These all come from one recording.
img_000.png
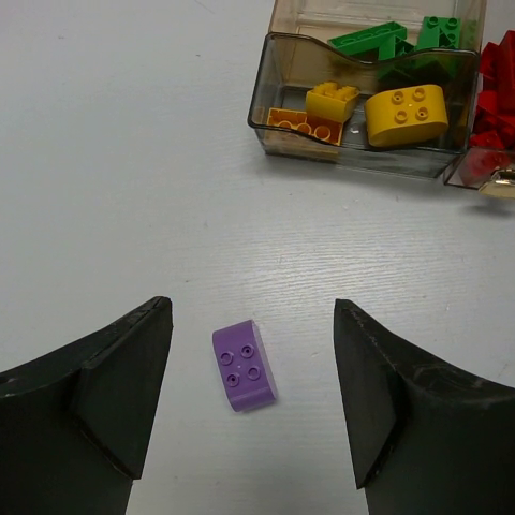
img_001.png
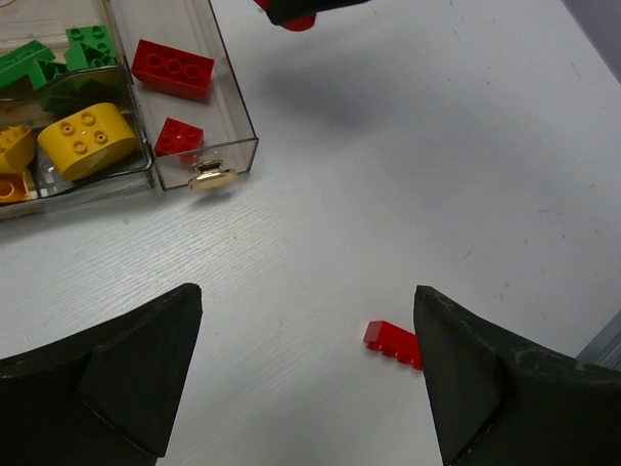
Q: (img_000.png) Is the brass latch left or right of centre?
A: Right
